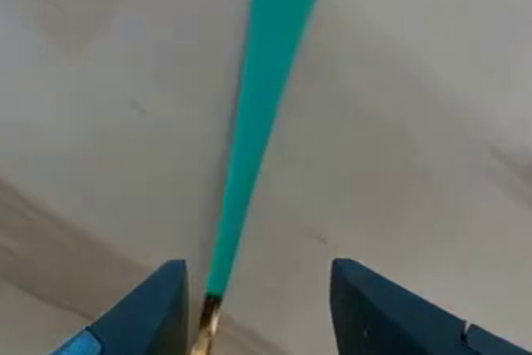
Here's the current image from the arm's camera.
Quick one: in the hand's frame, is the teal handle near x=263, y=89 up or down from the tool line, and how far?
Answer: Move 3.7 cm up.
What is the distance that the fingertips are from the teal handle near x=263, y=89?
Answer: About 4.5 cm from the teal handle near x=263, y=89.
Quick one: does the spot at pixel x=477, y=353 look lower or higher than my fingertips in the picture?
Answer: The spot at pixel x=477, y=353 is lower in the picture.
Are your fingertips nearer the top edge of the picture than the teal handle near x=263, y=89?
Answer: No.
